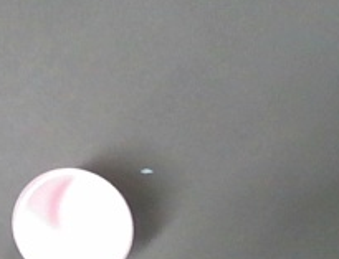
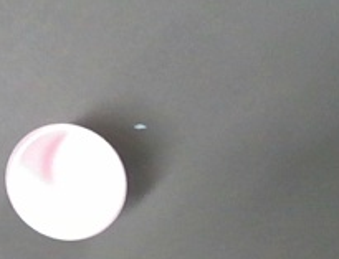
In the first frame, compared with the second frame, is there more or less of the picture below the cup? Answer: less
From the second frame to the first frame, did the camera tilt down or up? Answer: up
